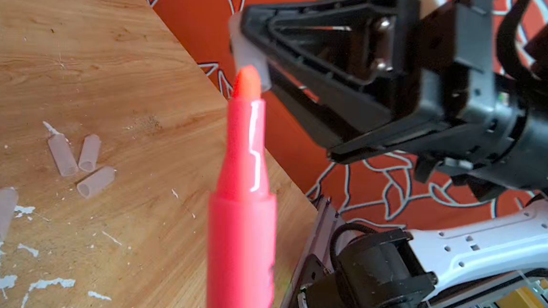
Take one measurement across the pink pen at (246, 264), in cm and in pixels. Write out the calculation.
True span ≈ 1.4 cm
Opposite edges: (208, 263), (274, 265)
Span in the image = sqrt((274 - 208)^2 + (265 - 263)^2) = 66 px
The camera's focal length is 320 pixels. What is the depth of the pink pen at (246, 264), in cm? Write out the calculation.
Distance from the camera = focal length * true span / span in the image = 320 * 1.4 / 66 = 6.8 cm
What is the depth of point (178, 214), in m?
0.367
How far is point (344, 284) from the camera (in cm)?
36.8
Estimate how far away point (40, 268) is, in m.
0.237
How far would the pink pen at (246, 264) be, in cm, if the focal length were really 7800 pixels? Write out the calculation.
Distance from the camera = focal length * true span / span in the image = 7800 * 1.4 / 66 = 165.5 cm
